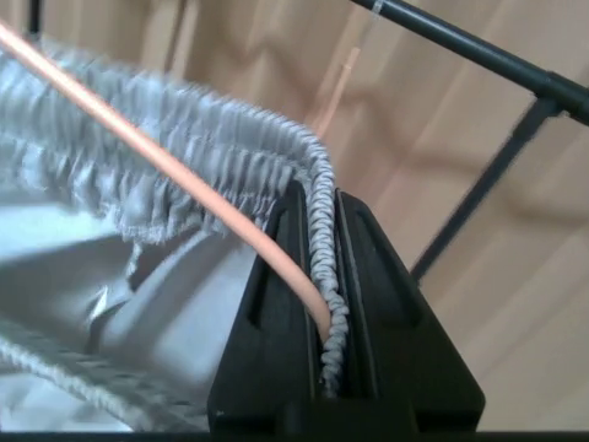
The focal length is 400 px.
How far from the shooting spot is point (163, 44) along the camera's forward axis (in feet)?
2.409

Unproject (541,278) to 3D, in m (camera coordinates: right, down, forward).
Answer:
(0.400, 0.092, 0.640)

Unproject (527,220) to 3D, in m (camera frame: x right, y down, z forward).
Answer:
(0.358, -0.001, 0.610)

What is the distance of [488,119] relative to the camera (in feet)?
1.908

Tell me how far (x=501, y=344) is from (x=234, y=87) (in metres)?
0.661

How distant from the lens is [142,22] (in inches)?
28.59

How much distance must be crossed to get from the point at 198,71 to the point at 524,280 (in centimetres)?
67.4

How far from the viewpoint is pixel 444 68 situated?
0.575 m

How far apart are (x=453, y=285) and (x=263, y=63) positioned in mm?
503

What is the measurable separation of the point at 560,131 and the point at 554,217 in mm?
131

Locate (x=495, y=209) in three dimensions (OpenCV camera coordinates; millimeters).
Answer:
(313, -18, 619)

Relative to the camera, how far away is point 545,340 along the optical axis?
2.231 feet

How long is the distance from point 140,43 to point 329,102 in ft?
1.282

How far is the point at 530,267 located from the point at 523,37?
346 mm

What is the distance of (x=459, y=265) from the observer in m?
0.669

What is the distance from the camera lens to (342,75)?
2.057 ft

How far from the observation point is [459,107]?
59.0cm

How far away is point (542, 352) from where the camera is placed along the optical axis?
2.262 ft
